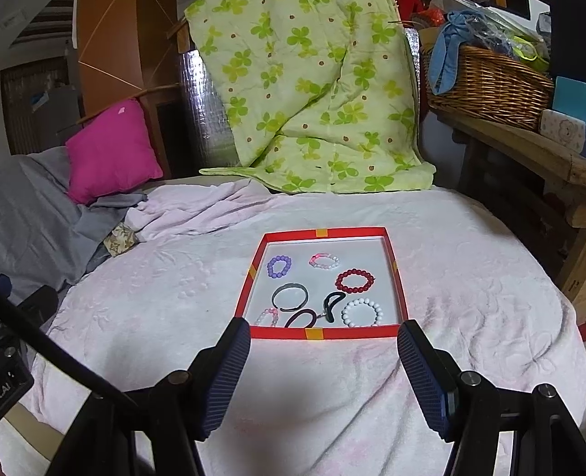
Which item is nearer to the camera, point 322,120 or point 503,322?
point 503,322

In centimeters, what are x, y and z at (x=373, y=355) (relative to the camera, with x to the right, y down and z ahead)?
(11.1, 16.6, 35.7)

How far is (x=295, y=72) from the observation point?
91.1cm

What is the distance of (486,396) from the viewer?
0.189ft

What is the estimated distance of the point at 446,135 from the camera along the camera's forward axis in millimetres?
1042

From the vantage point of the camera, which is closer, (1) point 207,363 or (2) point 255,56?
(1) point 207,363

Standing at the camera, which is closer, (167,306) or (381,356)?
(381,356)

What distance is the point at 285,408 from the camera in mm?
313

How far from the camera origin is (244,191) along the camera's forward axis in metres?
0.833

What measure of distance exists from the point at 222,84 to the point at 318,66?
1.307 feet

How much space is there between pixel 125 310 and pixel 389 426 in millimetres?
539

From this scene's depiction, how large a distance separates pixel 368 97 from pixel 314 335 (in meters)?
0.928

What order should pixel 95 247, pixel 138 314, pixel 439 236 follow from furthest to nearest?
1. pixel 95 247
2. pixel 439 236
3. pixel 138 314

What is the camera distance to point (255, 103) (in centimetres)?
100.3

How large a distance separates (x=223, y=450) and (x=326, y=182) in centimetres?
78.7

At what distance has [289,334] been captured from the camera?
39.7 cm

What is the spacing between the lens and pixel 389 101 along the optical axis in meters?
0.944

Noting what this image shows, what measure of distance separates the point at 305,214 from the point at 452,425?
2.314ft

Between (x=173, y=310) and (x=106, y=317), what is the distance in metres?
0.182

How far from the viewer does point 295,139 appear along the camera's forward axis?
1.022 m

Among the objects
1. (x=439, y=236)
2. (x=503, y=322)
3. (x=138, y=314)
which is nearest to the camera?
(x=503, y=322)

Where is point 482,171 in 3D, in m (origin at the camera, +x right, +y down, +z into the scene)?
(0.849, -0.317, 1.034)

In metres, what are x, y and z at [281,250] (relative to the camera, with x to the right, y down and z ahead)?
(-0.024, 0.027, 0.604)
